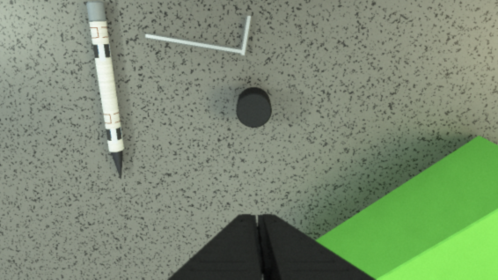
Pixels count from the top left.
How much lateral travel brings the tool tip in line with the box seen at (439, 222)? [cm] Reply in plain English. About 11.7 cm to the right.
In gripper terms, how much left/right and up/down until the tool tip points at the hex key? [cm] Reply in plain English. Adjust 2.4 cm to the left and 5.0 cm up.
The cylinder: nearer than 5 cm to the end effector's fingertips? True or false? False
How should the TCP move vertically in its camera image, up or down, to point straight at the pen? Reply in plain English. I'd say up.
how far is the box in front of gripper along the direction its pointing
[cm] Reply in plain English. Around 8.1 cm forward.
